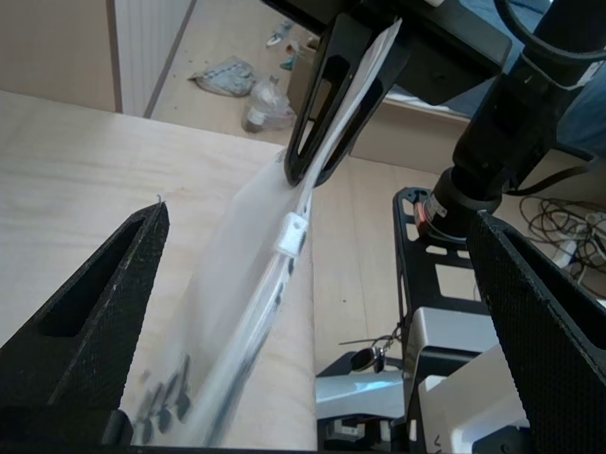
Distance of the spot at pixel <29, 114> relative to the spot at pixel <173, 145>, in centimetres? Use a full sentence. Taking depth into account, the spot at pixel <173, 145> and the spot at pixel <29, 114> are 12 centimetres apart.
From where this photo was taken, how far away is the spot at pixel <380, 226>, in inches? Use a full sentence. The camera is separated from the spot at pixel <380, 226> by 57 inches.
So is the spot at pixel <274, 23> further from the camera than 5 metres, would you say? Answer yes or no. No
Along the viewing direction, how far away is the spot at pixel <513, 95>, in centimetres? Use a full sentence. The spot at pixel <513, 95> lies at roughly 44 centimetres from the camera.
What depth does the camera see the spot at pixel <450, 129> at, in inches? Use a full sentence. In this image, the depth of the spot at pixel <450, 129> is roughly 60 inches.
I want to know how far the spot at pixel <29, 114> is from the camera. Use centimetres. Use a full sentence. The distance between the lens and the spot at pixel <29, 114> is 34 centimetres.
